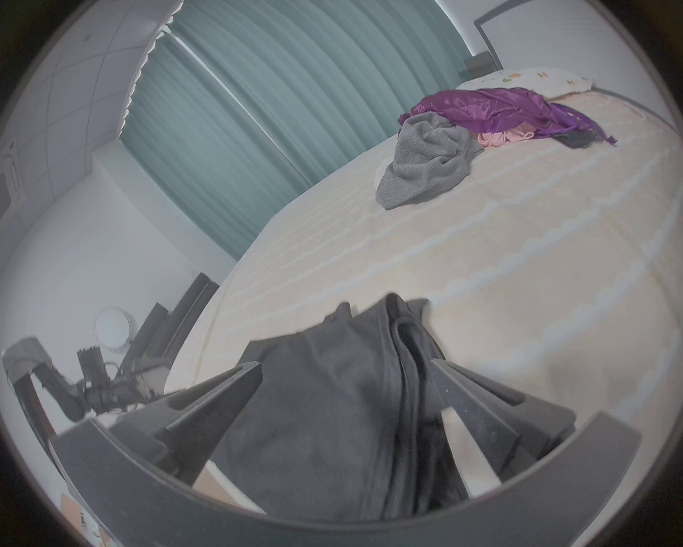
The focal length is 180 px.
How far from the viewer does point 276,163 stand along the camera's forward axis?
1.45 meters

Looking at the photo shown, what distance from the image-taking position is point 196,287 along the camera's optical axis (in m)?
1.93

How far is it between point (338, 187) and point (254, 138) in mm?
1229

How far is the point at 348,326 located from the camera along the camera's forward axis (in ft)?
0.62

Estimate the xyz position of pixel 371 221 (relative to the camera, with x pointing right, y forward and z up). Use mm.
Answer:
(58, 337, 99)

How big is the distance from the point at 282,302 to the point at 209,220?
7.835 ft

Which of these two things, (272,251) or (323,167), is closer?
(272,251)

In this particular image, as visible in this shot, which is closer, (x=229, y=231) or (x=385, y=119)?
(x=385, y=119)

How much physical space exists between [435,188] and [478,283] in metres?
0.18

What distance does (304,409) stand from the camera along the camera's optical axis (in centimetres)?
15.0

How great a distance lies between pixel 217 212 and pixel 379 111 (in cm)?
199.5

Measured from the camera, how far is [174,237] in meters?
1.78

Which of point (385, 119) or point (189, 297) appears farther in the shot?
point (189, 297)

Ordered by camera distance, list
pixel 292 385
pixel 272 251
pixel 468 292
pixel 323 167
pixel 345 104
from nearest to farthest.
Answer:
pixel 468 292 → pixel 292 385 → pixel 272 251 → pixel 345 104 → pixel 323 167

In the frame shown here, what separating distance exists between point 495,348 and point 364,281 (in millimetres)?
166

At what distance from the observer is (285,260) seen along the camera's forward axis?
0.49 metres

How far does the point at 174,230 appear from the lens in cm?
179.2

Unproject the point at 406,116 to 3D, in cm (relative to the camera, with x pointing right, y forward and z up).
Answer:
(15.4, 34.0, 37.3)

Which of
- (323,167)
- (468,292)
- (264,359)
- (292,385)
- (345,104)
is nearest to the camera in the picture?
(468,292)

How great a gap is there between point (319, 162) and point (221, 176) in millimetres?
1064

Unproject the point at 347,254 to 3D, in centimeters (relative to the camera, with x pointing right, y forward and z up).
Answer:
(1.0, 31.4, 3.3)

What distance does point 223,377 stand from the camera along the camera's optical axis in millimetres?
66

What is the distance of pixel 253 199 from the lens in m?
1.73
